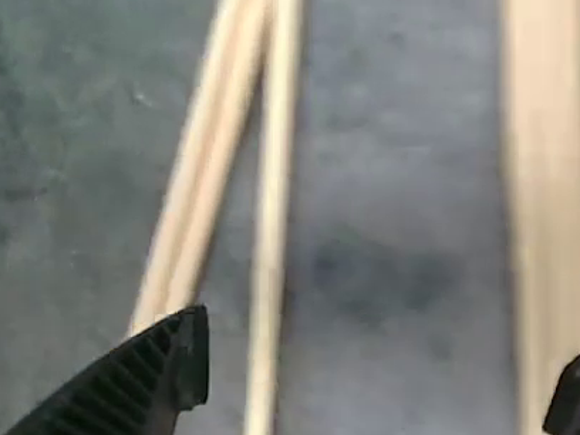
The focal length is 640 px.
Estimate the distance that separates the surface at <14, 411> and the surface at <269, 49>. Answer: roughly 0.112m
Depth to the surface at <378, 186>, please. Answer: roughly 0.158m
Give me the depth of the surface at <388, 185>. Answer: roughly 0.158m
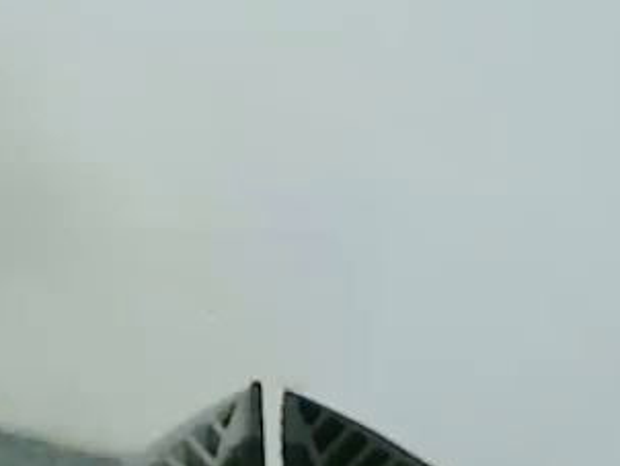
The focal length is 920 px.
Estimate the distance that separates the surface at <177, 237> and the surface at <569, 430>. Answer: roughly 0.369m
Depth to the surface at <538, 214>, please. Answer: roughly 0.522m
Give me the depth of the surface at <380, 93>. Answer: roughly 0.440m
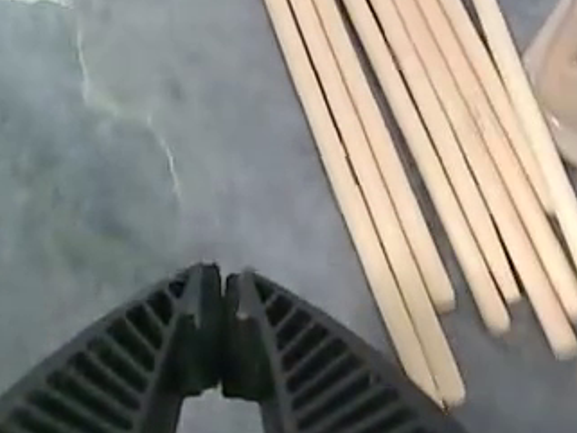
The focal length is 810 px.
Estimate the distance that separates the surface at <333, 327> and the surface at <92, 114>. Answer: roughly 0.123m
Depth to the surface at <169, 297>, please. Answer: roughly 0.122m
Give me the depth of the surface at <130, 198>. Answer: roughly 0.207m
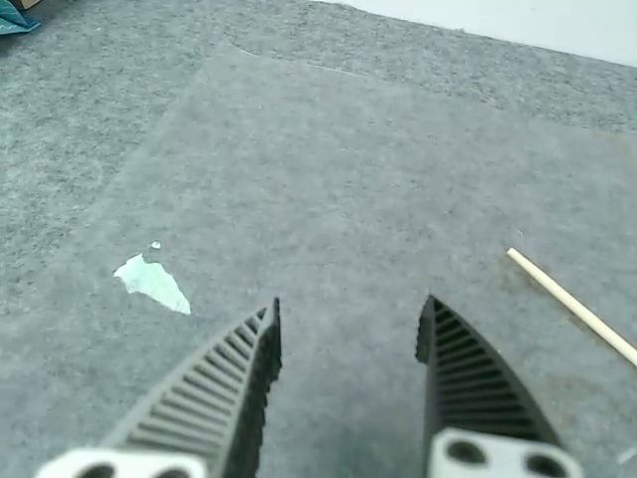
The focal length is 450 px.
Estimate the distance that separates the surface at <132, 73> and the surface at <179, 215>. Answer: roughly 0.143m
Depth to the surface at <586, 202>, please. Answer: roughly 0.284m
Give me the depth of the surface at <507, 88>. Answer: roughly 0.356m
